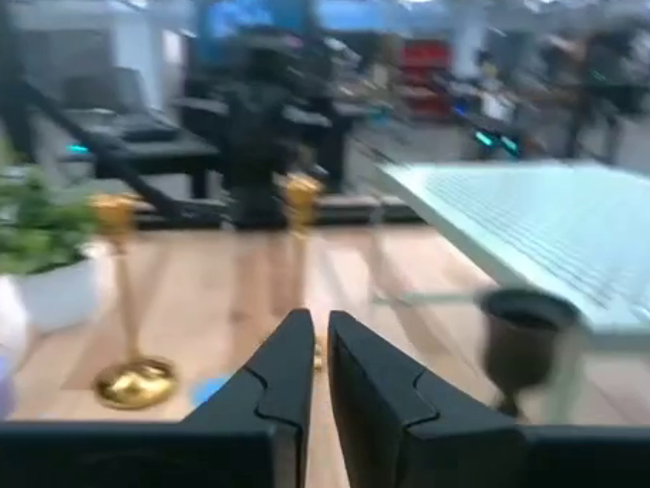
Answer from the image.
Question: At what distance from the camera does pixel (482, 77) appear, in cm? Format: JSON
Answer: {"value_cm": 368}

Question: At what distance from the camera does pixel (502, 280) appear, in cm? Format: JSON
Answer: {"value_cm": 25}

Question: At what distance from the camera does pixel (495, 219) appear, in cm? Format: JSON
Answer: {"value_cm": 32}

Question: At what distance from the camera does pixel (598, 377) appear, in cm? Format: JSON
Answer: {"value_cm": 42}

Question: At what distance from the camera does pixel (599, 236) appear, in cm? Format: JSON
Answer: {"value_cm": 30}

